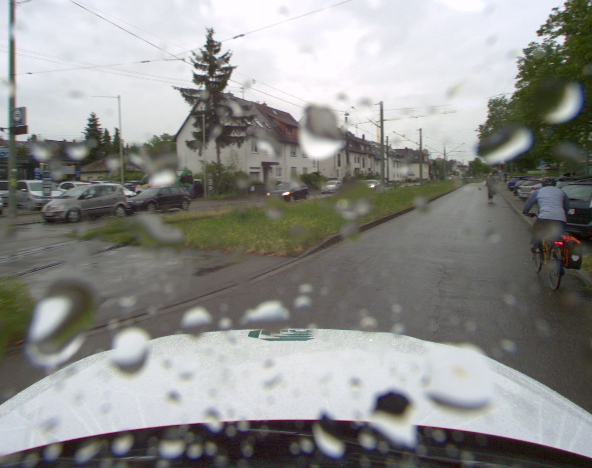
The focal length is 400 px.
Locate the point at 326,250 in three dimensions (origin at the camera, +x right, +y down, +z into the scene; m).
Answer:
(0.61, 0.30, 8.36)

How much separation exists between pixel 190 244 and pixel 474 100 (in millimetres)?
37283

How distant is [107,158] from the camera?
2183 inches

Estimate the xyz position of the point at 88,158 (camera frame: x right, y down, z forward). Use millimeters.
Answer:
(-31980, -11342, 58290)

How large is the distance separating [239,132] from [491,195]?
21708 mm

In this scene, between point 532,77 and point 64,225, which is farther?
point 532,77

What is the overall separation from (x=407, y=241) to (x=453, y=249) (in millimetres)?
1098

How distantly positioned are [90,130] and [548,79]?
59.4 metres

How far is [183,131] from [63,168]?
1338cm

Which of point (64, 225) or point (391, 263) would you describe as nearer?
point (391, 263)

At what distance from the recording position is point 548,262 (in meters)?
6.26

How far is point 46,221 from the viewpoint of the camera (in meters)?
16.8

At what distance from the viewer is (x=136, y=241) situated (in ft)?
31.2

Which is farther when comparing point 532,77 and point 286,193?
point 532,77

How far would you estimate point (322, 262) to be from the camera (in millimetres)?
7197

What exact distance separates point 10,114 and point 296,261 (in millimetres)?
17344

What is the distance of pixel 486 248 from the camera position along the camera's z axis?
30.2 ft

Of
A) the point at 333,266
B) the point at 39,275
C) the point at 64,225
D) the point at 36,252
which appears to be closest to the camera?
the point at 39,275

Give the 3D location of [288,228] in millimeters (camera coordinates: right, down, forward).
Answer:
(-190, -139, 9587)

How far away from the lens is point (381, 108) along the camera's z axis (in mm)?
28630

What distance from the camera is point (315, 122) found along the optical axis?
232 feet

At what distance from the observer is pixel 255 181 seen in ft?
135

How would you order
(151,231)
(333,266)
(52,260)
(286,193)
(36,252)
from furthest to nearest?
(286,193) > (151,231) > (36,252) > (52,260) > (333,266)
